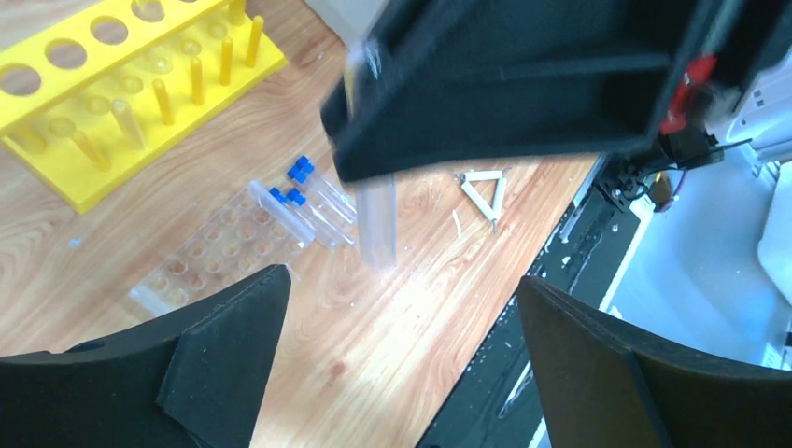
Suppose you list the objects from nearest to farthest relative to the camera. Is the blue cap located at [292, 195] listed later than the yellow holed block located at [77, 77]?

yes

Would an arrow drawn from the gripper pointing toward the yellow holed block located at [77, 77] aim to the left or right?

left

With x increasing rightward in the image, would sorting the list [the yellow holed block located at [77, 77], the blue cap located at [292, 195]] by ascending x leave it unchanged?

yes

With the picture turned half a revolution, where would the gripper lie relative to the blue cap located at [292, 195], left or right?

left

